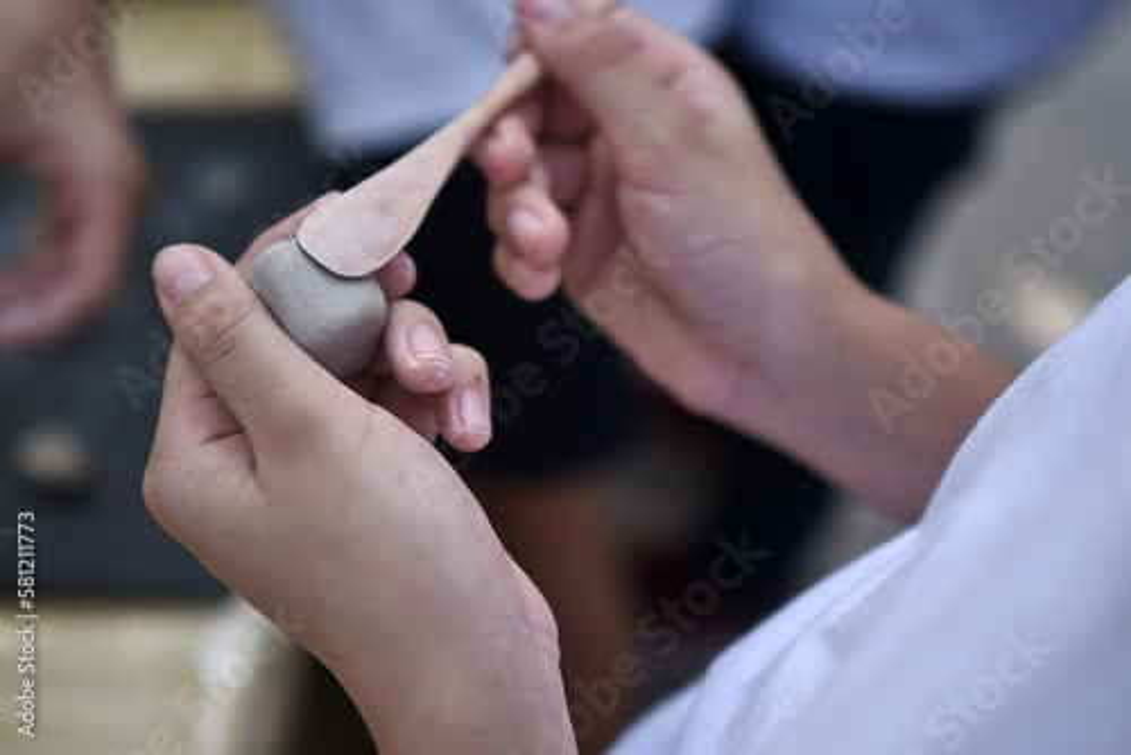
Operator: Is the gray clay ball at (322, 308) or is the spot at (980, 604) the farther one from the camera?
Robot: the gray clay ball at (322, 308)
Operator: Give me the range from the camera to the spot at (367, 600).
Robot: ~11 in
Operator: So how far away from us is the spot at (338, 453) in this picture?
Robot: ~11 in
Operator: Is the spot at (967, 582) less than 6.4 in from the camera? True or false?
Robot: false
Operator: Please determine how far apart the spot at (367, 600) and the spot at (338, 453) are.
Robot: ~1 in
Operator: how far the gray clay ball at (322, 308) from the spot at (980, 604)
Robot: ~5 in
